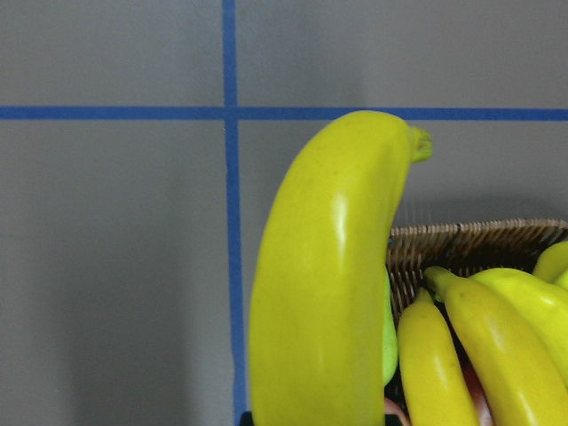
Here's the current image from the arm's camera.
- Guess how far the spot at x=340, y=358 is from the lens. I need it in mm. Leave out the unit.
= 105
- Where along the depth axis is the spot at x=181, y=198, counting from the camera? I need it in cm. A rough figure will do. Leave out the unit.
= 31
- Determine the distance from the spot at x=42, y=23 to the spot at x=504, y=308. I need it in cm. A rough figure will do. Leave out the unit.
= 38
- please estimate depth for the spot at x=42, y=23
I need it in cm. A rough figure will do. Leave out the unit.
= 31
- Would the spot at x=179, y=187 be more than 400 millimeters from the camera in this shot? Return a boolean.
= false
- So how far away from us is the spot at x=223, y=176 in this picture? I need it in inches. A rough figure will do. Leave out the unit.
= 12
